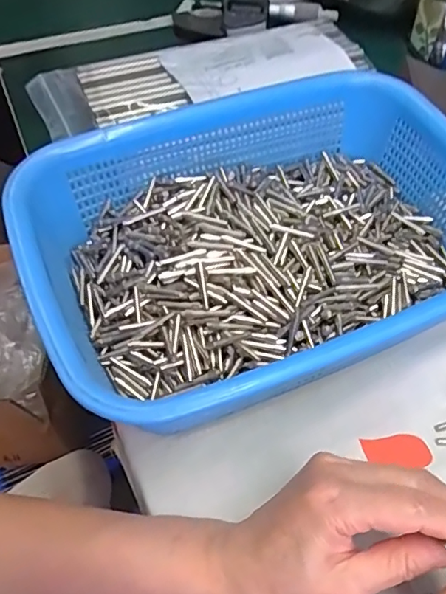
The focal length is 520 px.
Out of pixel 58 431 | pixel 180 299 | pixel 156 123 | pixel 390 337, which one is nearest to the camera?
pixel 390 337

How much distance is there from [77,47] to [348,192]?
326 mm

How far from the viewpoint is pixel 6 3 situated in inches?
37.71

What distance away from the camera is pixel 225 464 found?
0.29 metres

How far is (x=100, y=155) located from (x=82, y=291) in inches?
3.50

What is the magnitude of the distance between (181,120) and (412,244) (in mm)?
181

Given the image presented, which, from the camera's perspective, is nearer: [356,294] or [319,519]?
[319,519]

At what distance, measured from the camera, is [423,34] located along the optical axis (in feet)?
1.68

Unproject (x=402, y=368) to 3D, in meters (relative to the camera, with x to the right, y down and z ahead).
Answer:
(0.116, 0.046, 0.324)

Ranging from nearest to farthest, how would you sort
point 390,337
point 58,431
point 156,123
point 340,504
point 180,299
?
1. point 340,504
2. point 390,337
3. point 180,299
4. point 156,123
5. point 58,431

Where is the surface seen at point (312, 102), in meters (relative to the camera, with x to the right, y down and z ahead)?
(0.066, -0.137, 0.391)

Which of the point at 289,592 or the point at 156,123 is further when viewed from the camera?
the point at 156,123

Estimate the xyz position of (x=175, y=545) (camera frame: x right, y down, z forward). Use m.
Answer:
(-0.022, 0.115, 0.231)

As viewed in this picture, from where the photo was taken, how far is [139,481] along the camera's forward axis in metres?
0.30

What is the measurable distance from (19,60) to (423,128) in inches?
15.16

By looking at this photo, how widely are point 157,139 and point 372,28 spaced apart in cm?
32.2

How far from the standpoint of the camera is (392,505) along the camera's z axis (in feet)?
0.63

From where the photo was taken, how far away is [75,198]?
372mm

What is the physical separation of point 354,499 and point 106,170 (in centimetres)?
26.9

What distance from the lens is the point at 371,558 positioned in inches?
8.02

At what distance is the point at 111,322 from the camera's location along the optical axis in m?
0.34

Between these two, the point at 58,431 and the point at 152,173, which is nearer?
the point at 152,173

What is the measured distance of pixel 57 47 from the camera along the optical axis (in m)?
0.56
